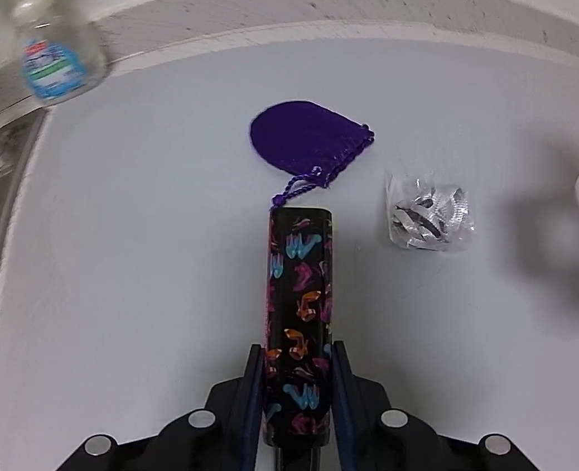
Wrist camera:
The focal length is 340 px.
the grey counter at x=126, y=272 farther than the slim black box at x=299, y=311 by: 79 mm
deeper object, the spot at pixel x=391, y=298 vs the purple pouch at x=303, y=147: the purple pouch at x=303, y=147
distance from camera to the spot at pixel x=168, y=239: 196 mm
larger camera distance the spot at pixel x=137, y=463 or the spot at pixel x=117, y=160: the spot at pixel x=117, y=160
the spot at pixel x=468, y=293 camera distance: 173 mm
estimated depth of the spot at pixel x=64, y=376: 157 mm
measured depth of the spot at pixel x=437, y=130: 234 mm
